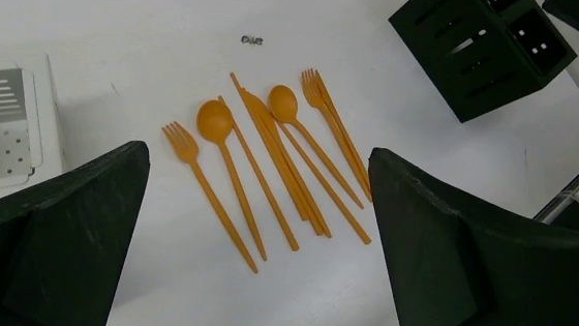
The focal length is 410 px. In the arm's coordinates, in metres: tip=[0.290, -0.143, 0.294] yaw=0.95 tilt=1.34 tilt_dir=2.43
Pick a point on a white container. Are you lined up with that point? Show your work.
White container: pixel (0, 120)
Spot straight below the gripper: (163, 241)
Error right in the image ≈ -0.154 m
Error up in the image ≈ 0.087 m
Image right, in the arm's axes = (cos(yaw), sin(yaw)) = (cos(0.95), sin(0.95)) = (0.582, 0.813)
Image up, in the arm's axes = (-sin(yaw), cos(yaw)) = (-0.813, 0.582)
Move = error right * image right + error up * image up = -0.154 * (0.582, 0.813) + 0.087 * (-0.813, 0.582) = (-0.160, -0.075) m
New position = tip + move = (0.290, -0.143) + (-0.160, -0.075) = (0.130, -0.218) m
Distance to move = sqrt((-0.160)^2 + (-0.075)^2) = 0.177 m
Lined up (within 0.02 m)? 0.177 >= 0.02, so no
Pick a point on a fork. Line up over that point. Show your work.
Fork: pixel (180, 138)
Spot straight below the gripper: (163, 241)
Error right in the image ≈ 0.003 m
Error up in the image ≈ 0.104 m
Image right, in the arm's axes = (cos(yaw), sin(yaw)) = (cos(0.95), sin(0.95)) = (0.582, 0.813)
Image up, in the arm's axes = (-sin(yaw), cos(yaw)) = (-0.813, 0.582)
Move = error right * image right + error up * image up = 0.003 * (0.582, 0.813) + 0.104 * (-0.813, 0.582) = (-0.083, 0.063) m
New position = tip + move = (0.290, -0.143) + (-0.083, 0.063) = (0.207, -0.080) m
Distance to move = sqrt((-0.083)^2 + 0.063^2) = 0.104 m
Already lined up (within 0.02 m)? 0.104 >= 0.02, so no
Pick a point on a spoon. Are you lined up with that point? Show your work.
Spoon: pixel (214, 115)
Spot straight below the gripper: (163, 241)
Error right in the image ≈ 0.035 m
Error up in the image ≈ 0.131 m
Image right, in the arm's axes = (cos(yaw), sin(yaw)) = (cos(0.95), sin(0.95)) = (0.582, 0.813)
Image up, in the arm's axes = (-sin(yaw), cos(yaw)) = (-0.813, 0.582)
Move = error right * image right + error up * image up = 0.035 * (0.582, 0.813) + 0.131 * (-0.813, 0.582) = (-0.086, 0.105) m
New position = tip + move = (0.290, -0.143) + (-0.086, 0.105) = (0.204, -0.038) m
Distance to move = sqrt((-0.086)^2 + 0.105^2) = 0.136 m
Lined up (within 0.02 m)? 0.136 >= 0.02, so no
